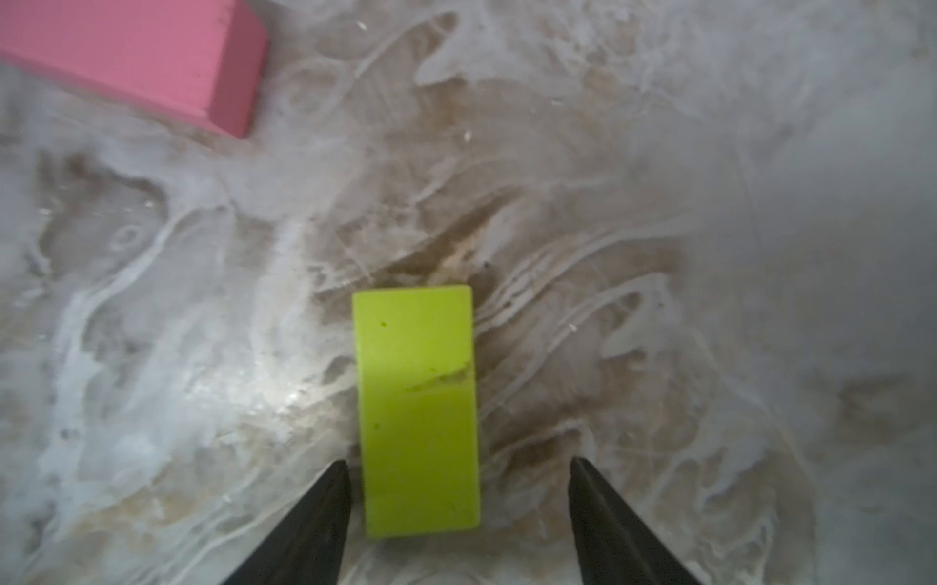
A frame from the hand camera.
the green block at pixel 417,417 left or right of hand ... Left
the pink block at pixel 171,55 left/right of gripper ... Left
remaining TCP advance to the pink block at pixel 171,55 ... 2.8 centimetres
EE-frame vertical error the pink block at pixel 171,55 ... 9.9 centimetres up
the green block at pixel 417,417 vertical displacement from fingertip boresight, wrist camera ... 2.3 centimetres up
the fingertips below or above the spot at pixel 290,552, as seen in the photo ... Above
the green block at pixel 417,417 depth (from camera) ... 8.5 centimetres
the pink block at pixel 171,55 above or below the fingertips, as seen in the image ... Above
